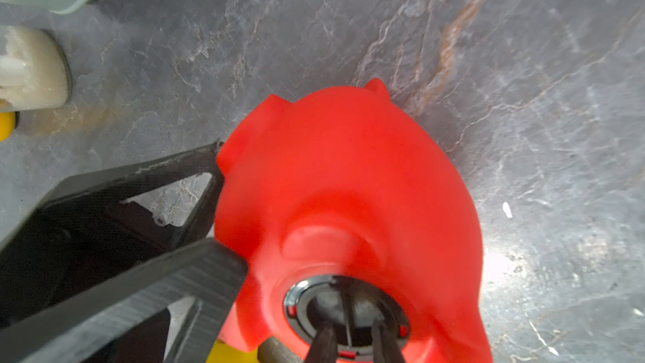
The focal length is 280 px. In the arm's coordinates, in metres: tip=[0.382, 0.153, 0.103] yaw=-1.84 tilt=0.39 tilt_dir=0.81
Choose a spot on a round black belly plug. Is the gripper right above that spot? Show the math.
Round black belly plug: at (363, 306)
Where the gripper would land: (354, 336)
Gap right in the image ≈ 0.003 m
Gap up in the image ≈ 0.012 m
Image right, in the arm's axes = (cos(yaw), sin(yaw)) = (cos(-1.84), sin(-1.84)) = (-0.266, -0.964)
Image up, in the arm's axes = (-sin(yaw), cos(yaw)) = (0.964, -0.266)
Move = gap right · image right + gap up · image up = 0.003 · (-0.266, -0.964) + 0.012 · (0.964, -0.266) = (0.011, -0.006) m
Goal = tip + move = (0.382, 0.153) + (0.011, -0.006) = (0.393, 0.147) m
Distance to move = √(0.011² + (-0.006)²) = 0.013 m
Lined up (within 0.02 m)? 0.013 < 0.02, so yes
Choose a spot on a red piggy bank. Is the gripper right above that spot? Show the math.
Red piggy bank: at (350, 193)
Where the gripper would land: (354, 336)
Gap right in the image ≈ -0.002 m
Gap up in the image ≈ 0.047 m
Image right, in the arm's axes = (cos(yaw), sin(yaw)) = (cos(-1.84), sin(-1.84)) = (-0.266, -0.964)
Image up, in the arm's axes = (-sin(yaw), cos(yaw)) = (0.964, -0.266)
Move = gap right · image right + gap up · image up = -0.002 · (-0.266, -0.964) + 0.047 · (0.964, -0.266) = (0.046, -0.011) m
Goal = tip + move = (0.382, 0.153) + (0.046, -0.011) = (0.428, 0.142) m
Distance to move = √(0.046² + (-0.011)²) = 0.047 m
Lined up (within 0.02 m)? 0.047 ≥ 0.02, so no
